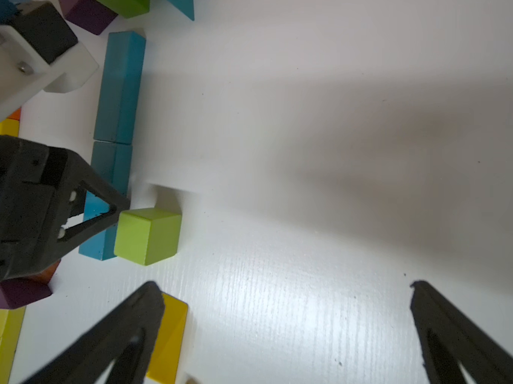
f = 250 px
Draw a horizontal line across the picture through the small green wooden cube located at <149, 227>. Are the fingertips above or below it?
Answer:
Below.
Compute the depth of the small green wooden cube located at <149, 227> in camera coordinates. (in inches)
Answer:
6.8 inches.
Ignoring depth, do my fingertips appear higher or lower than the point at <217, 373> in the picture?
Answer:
Higher.
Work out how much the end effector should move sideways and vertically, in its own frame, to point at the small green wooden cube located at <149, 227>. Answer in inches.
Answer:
3.5 inches left, then 1.2 inches down.
